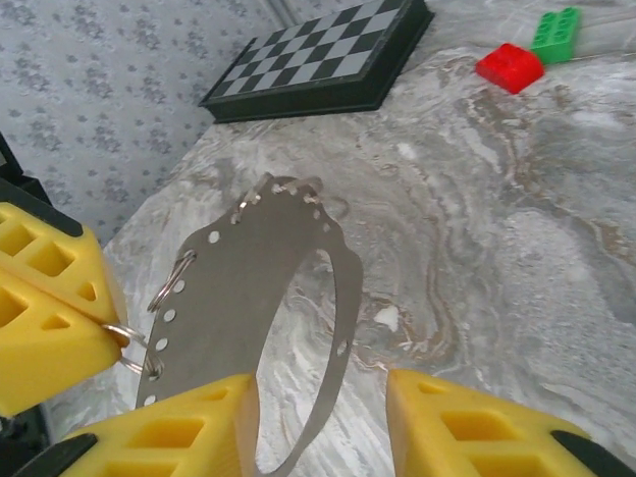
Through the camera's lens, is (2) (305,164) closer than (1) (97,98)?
Yes

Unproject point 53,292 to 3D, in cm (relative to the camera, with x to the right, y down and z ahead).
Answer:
(-7.6, 1.5, 11.3)

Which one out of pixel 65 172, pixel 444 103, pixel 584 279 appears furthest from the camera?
pixel 65 172

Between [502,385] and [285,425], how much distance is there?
0.155 metres

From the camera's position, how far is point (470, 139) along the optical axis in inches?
14.20

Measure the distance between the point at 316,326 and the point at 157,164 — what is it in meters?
0.530

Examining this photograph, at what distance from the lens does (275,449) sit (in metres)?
0.286

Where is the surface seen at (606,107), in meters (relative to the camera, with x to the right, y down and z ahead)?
(0.223, -0.101, 0.304)

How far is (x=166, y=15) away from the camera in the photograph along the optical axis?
67.0 cm

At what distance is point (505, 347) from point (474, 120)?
22.1 cm

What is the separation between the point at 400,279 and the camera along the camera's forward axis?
314 mm

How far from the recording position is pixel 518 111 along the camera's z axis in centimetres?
35.0

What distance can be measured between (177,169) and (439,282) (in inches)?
20.67

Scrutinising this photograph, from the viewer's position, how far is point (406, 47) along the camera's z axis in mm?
489

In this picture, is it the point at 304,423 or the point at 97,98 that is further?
the point at 97,98

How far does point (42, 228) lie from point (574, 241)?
0.949 ft

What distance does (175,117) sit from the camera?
72.2 cm

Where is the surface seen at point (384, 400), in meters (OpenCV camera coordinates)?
(0.045, 0.108, 0.265)

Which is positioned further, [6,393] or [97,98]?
[97,98]

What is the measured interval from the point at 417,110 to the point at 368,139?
59 millimetres

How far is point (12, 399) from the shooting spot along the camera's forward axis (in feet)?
0.359

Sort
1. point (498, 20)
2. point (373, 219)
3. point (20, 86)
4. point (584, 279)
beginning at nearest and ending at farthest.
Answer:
point (584, 279) → point (373, 219) → point (498, 20) → point (20, 86)

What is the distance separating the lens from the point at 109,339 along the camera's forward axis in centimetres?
11.3
